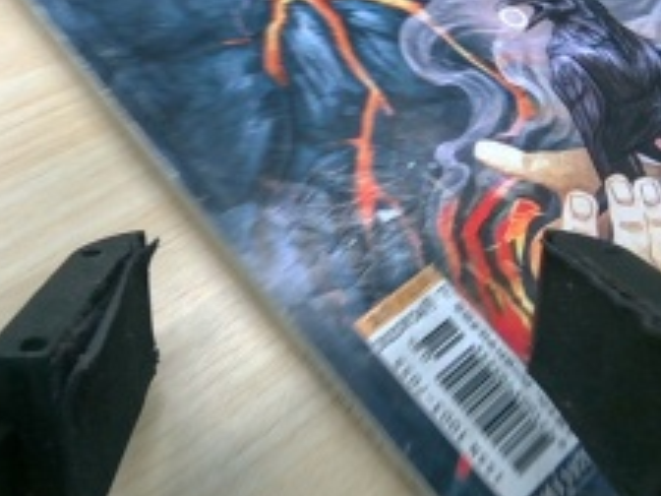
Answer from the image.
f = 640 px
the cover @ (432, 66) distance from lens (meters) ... 0.15
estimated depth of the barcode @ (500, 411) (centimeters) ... 11
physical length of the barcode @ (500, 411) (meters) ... 0.02
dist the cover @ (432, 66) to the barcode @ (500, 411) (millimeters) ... 78
